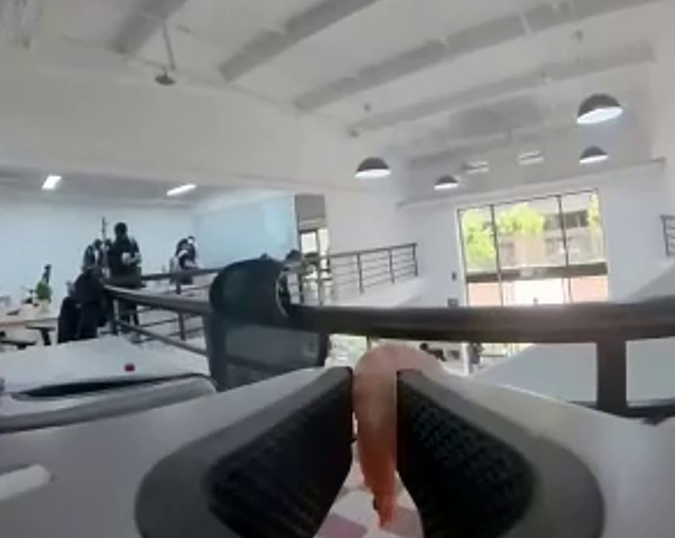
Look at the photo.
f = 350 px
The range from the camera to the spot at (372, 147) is 633 centimetres.
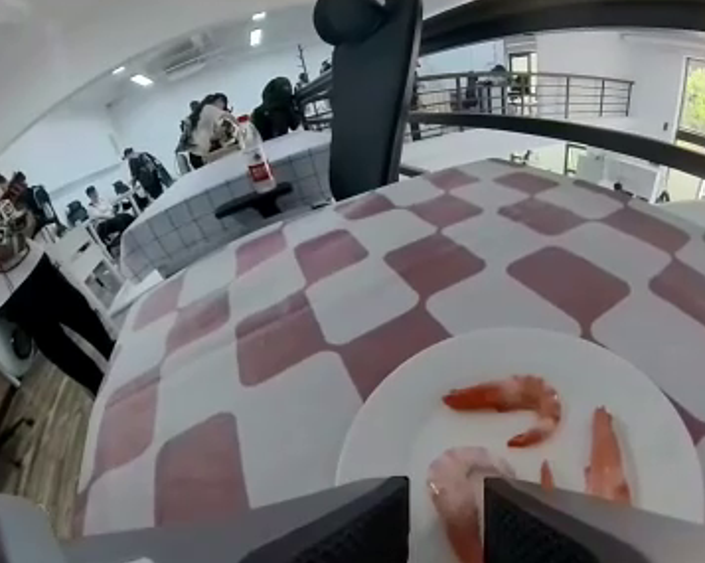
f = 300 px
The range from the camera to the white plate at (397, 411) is 13 centimetres.
